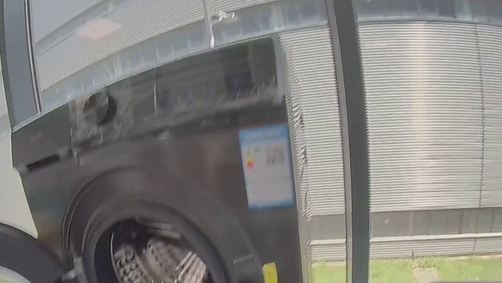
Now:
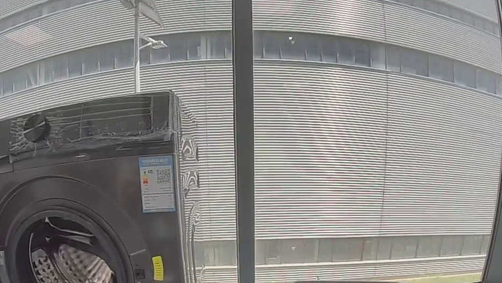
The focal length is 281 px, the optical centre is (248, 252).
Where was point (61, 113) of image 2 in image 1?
[129, 84]
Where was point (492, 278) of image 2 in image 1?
out of view
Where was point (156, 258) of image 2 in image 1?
[268, 266]
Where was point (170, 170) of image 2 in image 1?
[284, 146]
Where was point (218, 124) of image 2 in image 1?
[317, 89]
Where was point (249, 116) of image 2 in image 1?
[357, 76]
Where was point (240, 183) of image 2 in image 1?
[352, 157]
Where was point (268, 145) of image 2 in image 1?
[379, 110]
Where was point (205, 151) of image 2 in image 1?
[305, 122]
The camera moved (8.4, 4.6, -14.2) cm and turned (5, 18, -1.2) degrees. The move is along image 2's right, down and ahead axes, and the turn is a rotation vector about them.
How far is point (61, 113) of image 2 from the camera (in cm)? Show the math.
Match in image 1: (129, 84)
Lens distortion: too large to triangulate
Estimated depth ~ 46.8 cm
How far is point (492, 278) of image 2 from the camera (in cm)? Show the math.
Match in image 1: out of view, so can't triangulate
Estimated depth ~ 135.3 cm
